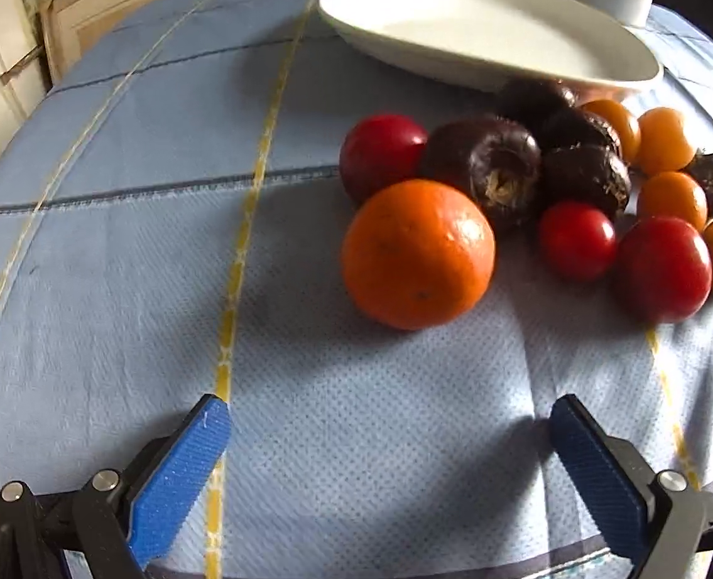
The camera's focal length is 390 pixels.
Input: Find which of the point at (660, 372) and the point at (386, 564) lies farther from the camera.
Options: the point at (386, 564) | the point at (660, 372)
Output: the point at (660, 372)
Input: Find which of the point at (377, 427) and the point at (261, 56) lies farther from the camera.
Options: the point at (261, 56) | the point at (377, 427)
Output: the point at (261, 56)
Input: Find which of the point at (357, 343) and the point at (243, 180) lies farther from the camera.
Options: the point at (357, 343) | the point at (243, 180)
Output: the point at (243, 180)
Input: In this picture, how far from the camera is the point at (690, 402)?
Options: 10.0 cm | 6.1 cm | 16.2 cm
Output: 10.0 cm
